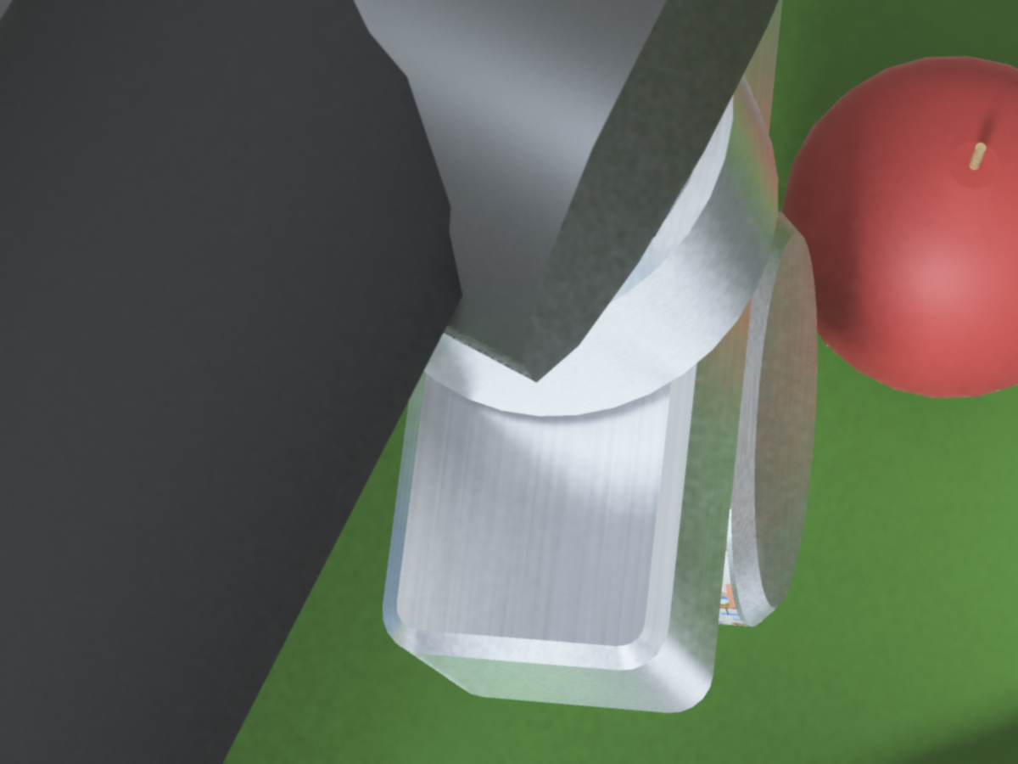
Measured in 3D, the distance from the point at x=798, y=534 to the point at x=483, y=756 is 0.137 metres.
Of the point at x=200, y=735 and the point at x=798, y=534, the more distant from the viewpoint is the point at x=798, y=534.
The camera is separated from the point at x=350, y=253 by 0.355 metres.
